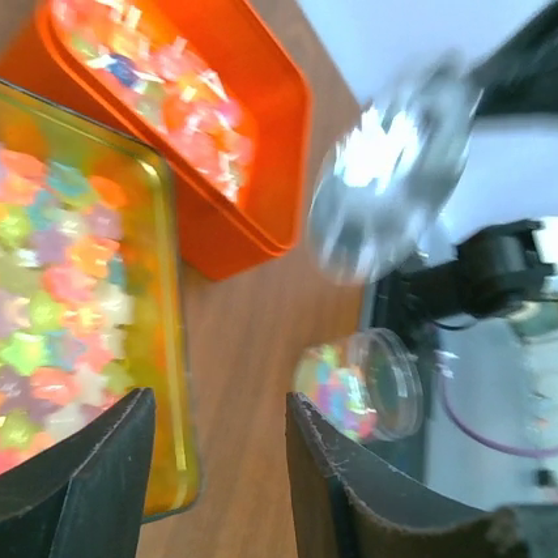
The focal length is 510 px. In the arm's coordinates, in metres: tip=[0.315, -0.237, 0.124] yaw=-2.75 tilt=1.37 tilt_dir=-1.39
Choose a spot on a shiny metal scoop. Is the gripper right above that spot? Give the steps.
Shiny metal scoop: at (391, 173)
Going straight down, the gripper lands at: (45, 446)
Offset right in the picture ~ 0.043 m
Offset up in the picture ~ 0.086 m
Picture right, in the arm's axes = (cos(yaw), sin(yaw)) = (cos(-2.75), sin(-2.75)) = (-0.924, -0.382)
Picture up, in the arm's axes = (-sin(yaw), cos(yaw)) = (0.382, -0.924)
Move = offset right * picture right + offset up * picture up = 0.043 * (-0.924, -0.382) + 0.086 * (0.382, -0.924) = (-0.007, -0.096) m
New position = tip + move = (0.315, -0.237) + (-0.007, -0.096) = (0.308, -0.333) m
Length of the move = sqrt((-0.007)**2 + (-0.096)**2) = 0.096 m
Lined up (within 0.02 m)? 0.096 >= 0.02, so no
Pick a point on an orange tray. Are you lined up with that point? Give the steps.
Orange tray: at (229, 238)
Going straight down, the gripper lands at: (45, 446)
Offset right in the picture ~ 0.078 m
Offset up in the picture ~ 0.129 m
Picture right, in the arm's axes = (cos(yaw), sin(yaw)) = (cos(-2.75), sin(-2.75)) = (-0.924, -0.382)
Picture up, in the arm's axes = (-sin(yaw), cos(yaw)) = (0.382, -0.924)
Move = offset right * picture right + offset up * picture up = 0.078 * (-0.924, -0.382) + 0.129 * (0.382, -0.924) = (-0.023, -0.149) m
New position = tip + move = (0.315, -0.237) + (-0.023, -0.149) = (0.292, -0.386) m
Length of the move = sqrt((-0.023)**2 + (-0.149)**2) = 0.151 m
Lined up (within 0.02 m)? 0.151 >= 0.02, so no
